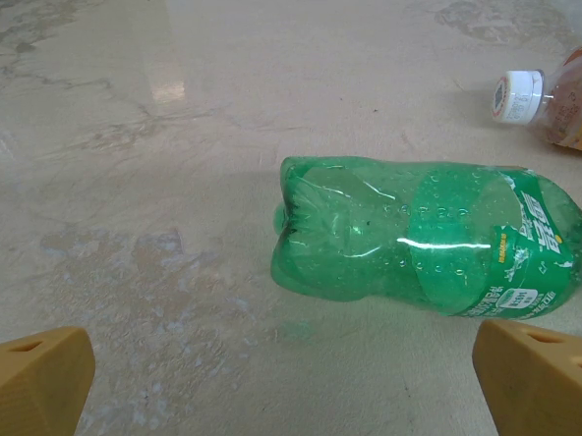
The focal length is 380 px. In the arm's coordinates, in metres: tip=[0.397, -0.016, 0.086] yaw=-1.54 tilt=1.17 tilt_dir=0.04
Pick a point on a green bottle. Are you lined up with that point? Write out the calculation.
Green bottle: pixel (428, 242)
Spot straight below the gripper: (282, 408)
Offset right in the image ~ 0.051 m
Offset up in the image ~ 0.040 m
Image right, in the arm's axes = (cos(yaw), sin(yaw)) = (cos(-1.54), sin(-1.54)) = (0.031, -1.000)
Image up, in the arm's axes = (-sin(yaw), cos(yaw)) = (1.000, 0.031)
Move = offset right * image right + offset up * image up = 0.051 * (0.031, -1.000) + 0.040 * (1.000, 0.031) = (0.042, -0.050) m
Target = tip + move = (0.397, -0.016) + (0.042, -0.050) = (0.439, -0.066) m
Length of the move = sqrt(0.042**2 + (-0.050)**2) = 0.065 m
Lined up (within 0.02 m)? 0.065 >= 0.02, so no
